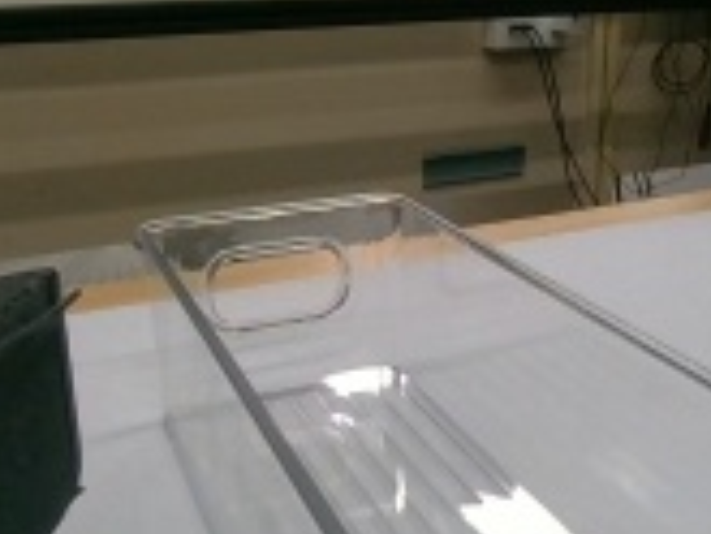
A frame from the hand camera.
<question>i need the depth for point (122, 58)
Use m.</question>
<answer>Approx. 1.44 m.</answer>
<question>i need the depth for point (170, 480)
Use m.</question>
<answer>Approx. 0.31 m.</answer>
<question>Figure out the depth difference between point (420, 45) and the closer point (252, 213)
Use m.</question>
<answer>Approx. 1.29 m.</answer>
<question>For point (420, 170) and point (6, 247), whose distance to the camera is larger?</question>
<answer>Point (420, 170).</answer>
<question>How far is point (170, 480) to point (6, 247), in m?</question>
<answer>Approx. 1.26 m.</answer>
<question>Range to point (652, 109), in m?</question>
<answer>Approx. 1.87 m.</answer>
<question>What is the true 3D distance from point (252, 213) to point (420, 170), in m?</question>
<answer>Approx. 1.41 m.</answer>
